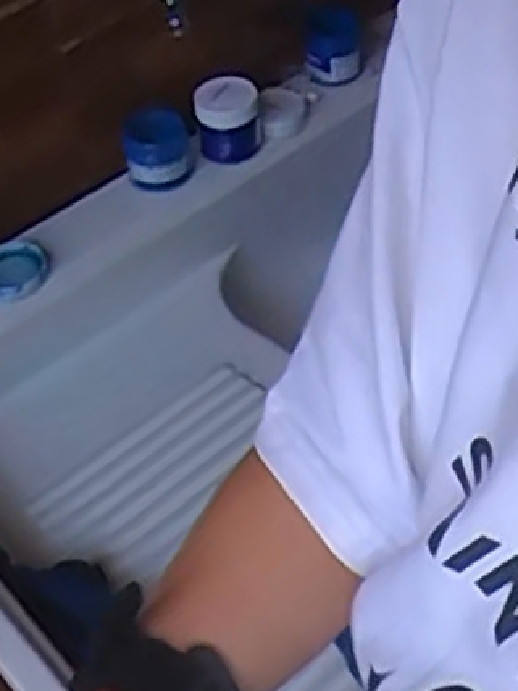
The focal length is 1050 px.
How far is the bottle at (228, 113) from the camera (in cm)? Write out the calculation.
Edges: (227, 74), (227, 164)
Physical span: about 8.7 cm
Apparent span = 164 - 74 = 90 px
Depth = focal length * physical span / apparent span = 1050 * 8.7 / 90 = 101.5 cm
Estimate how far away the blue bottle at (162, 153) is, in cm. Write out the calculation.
Edges: (157, 107), (157, 190)
Physical span: about 7.5 cm
Apparent span = 190 - 107 = 83 px
Depth = focal length * physical span / apparent span = 1050 * 7.5 / 83 = 94.9 cm
